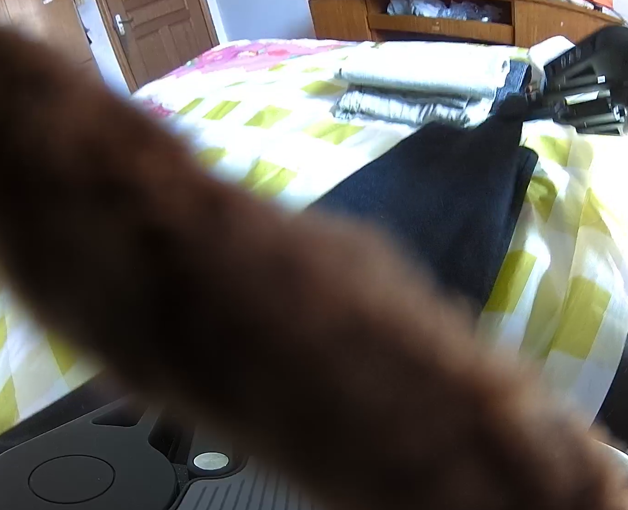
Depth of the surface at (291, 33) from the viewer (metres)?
2.118 m
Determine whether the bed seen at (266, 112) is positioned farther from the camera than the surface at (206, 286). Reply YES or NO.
YES
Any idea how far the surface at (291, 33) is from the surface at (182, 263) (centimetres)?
261.1 cm
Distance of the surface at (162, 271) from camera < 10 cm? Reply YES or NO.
YES
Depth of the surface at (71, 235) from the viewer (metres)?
0.069 m
